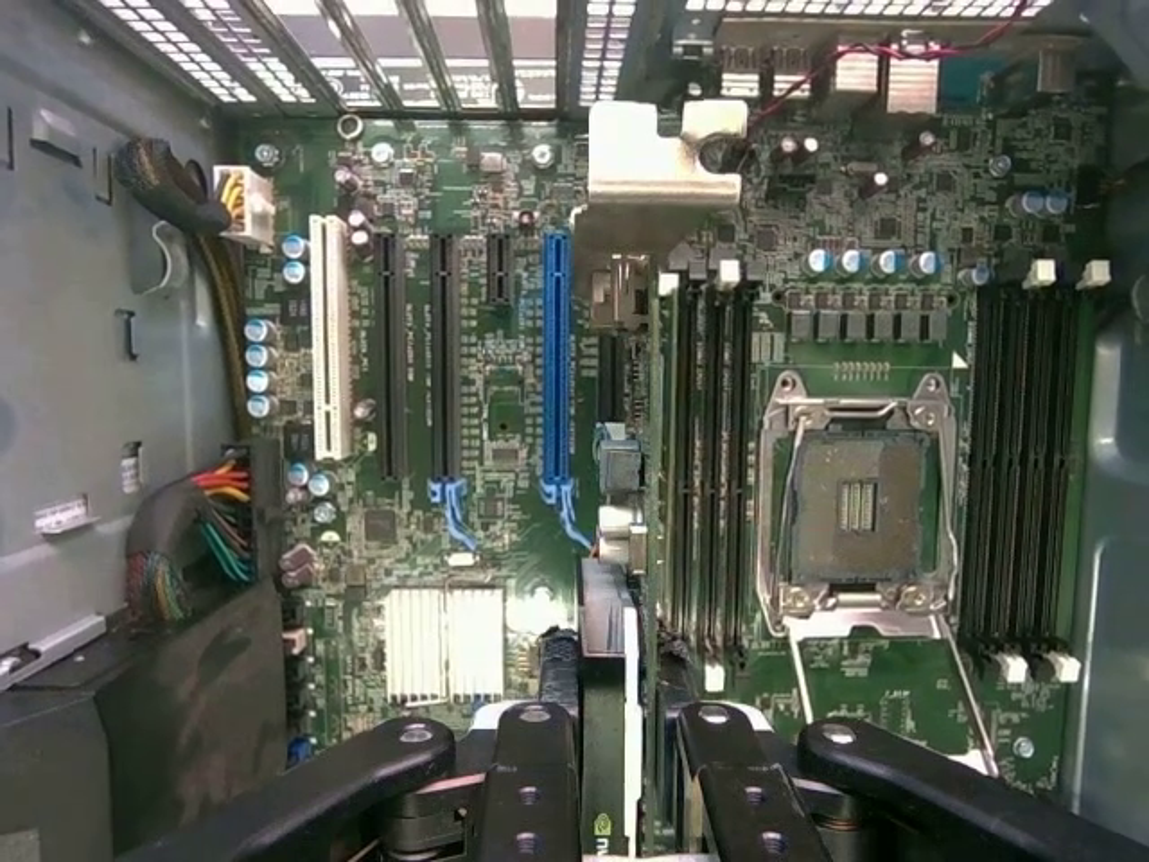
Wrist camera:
How wide should I open the fingers to get around the empty CPU socket near (860, 505), in meters? ~0.055 m.
